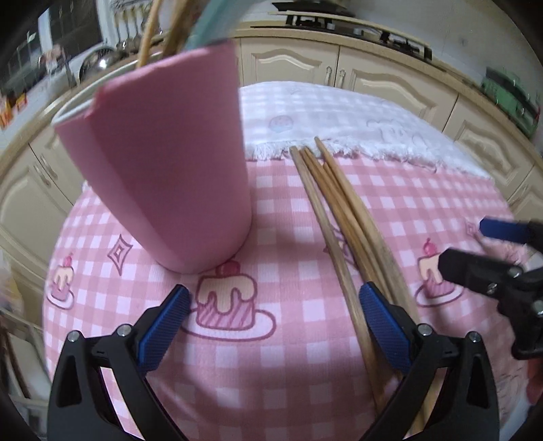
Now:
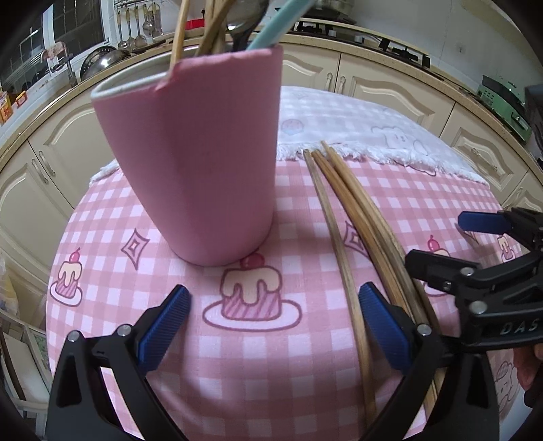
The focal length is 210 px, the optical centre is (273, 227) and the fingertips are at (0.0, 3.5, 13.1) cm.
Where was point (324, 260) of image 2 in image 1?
[304, 268]
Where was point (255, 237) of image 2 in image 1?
[229, 244]
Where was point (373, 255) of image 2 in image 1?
[360, 261]
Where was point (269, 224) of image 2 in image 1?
[247, 228]
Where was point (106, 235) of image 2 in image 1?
[95, 240]
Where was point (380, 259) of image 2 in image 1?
[368, 266]
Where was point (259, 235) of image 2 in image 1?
[233, 241]
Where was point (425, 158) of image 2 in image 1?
[424, 153]
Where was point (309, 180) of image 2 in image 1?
[295, 180]
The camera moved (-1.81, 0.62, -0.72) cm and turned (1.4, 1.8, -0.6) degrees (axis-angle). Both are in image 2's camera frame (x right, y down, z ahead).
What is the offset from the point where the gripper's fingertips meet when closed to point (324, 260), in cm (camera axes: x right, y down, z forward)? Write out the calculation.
Match in image 1: (304, 268)
Lens distortion: small
Corrected for the turn = (304, 268) rotated by (-1.4, -1.8, 0.6) degrees = (297, 273)
Parallax in x = 297 - 324 = -27 px
Pixels from centre = 297 - 273 = 24 px
Depth = (focal length · move right - pixels from centre · move ahead) / parallax = (210 · (-1.81) - 24 · (-0.72)) / (-27) = (-380.1 - (-17.28)) / (-27) = -362.82 / (-27) = 13.4 cm
Right of the camera ≈ 3.4 cm
Down from the camera ≈ 2.2 cm
From the fingertips = (right, down, depth) - fingertips = (3.4, 2.2, 13.4) - (0.0, 3.5, 13.1) = (3.4, -1.3, 0.3) cm
Is that point where the fingertips would close? maybe
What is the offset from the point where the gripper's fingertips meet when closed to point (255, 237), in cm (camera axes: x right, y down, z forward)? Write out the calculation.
Match in image 1: (229, 244)
Lens distortion: small
Corrected for the turn = (229, 244) rotated by (-1.4, -1.8, 0.6) degrees = (222, 249)
Parallax in x = 222 - 255 = -33 px
Pixels from centre = 222 - 273 = -51 px
Depth = (focal length · move right - pixels from centre · move ahead) / parallax = (210 · (-1.81) - (-51) · (-0.72)) / (-33) = (-380.1 - 36.72) / (-33) = -416.82 / (-33) = 12.6 cm
Right of the camera = (x - centre x) · depth / focal length = (255 - 273) · 12.6 / 210 = -1.1 cm
Down from the camera = (y - centre y) · depth / focal length = (237 - 227) · 12.6 / 210 = 0.6 cm
From the fingertips = (right, down, depth) - fingertips = (-1.1, 0.6, 12.6) - (0.0, 3.5, 13.1) = (-1.1, -2.9, -0.5) cm
Is that point where the fingertips would close? no
